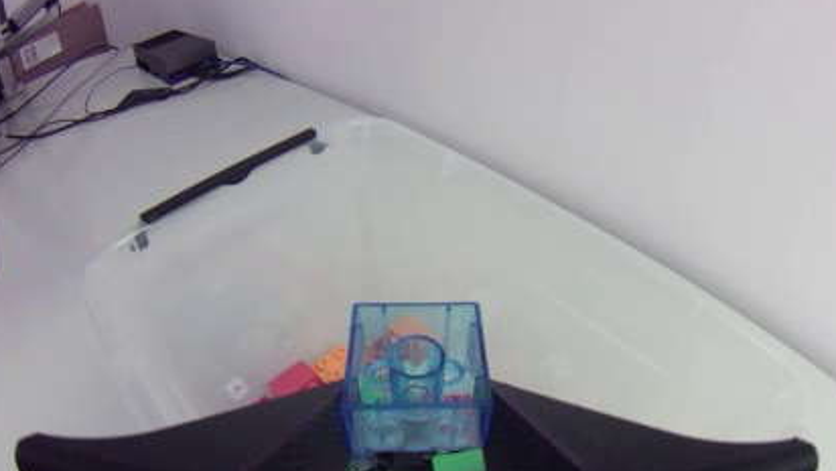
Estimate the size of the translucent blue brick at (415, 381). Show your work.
Real span ≈ 3.2 cm
Opposite edges: (345, 382), (489, 380)
Span in pixels = √((489 − 345)² + (382 − 380)²) = 144 px
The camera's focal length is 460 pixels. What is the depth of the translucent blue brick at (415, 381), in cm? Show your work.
Depth = focal length × real span ÷ span in pixels = 460 × 3.2 ÷ 144 = 10.2 cm
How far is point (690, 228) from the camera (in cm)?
41.5
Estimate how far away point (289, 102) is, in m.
0.67
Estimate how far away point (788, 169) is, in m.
0.31
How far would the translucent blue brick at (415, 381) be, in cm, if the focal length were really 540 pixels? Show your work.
Depth = focal length × real span ÷ span in pixels = 540 × 3.2 ÷ 144 = 12.0 cm
